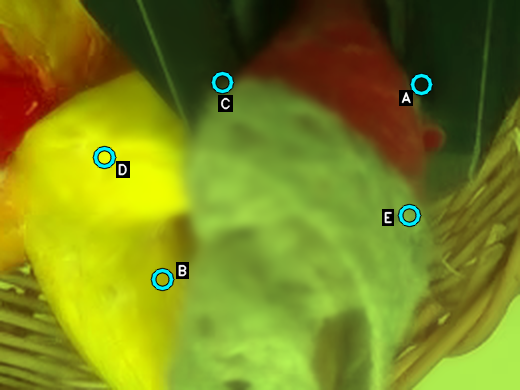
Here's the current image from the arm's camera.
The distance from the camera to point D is 15 centimeters.
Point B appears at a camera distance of 16 centimeters.
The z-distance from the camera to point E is 6 centimeters.
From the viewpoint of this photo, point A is 7 centimeters away.
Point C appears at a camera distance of 7 centimeters.
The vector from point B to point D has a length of 3 centimeters.
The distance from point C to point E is 2 centimeters.
